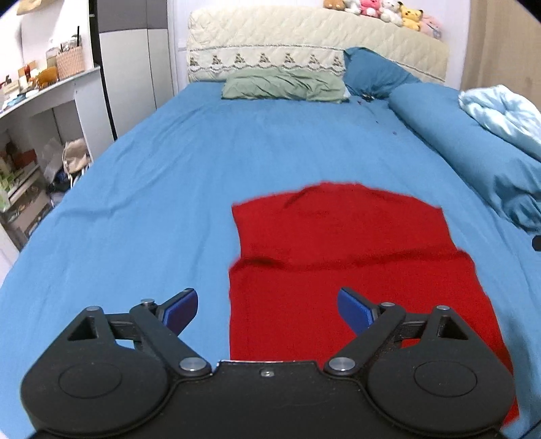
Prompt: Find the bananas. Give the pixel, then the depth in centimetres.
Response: not in the image

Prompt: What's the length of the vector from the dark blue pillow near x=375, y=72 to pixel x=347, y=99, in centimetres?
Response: 31.6

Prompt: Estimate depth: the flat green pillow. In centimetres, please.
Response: 107.9

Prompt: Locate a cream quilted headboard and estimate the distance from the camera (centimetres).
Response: x=304, y=36, 117.7 cm

